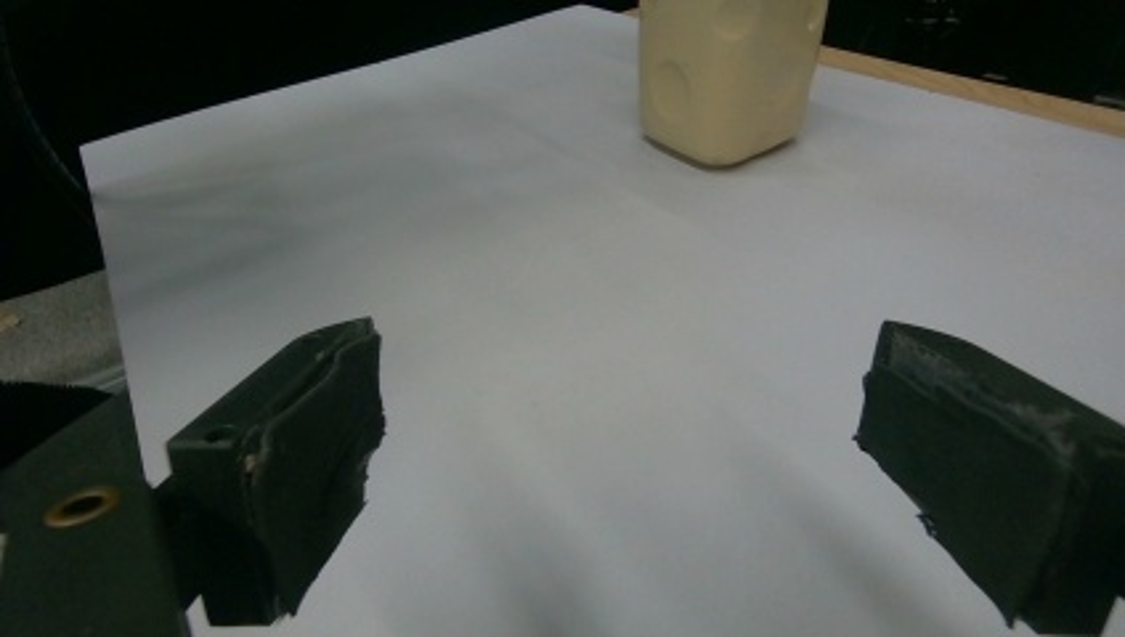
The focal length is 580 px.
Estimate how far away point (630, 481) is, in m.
0.19
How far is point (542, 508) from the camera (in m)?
0.19
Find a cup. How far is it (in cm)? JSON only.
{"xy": [728, 70], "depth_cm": 29.4}
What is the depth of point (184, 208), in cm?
35.9
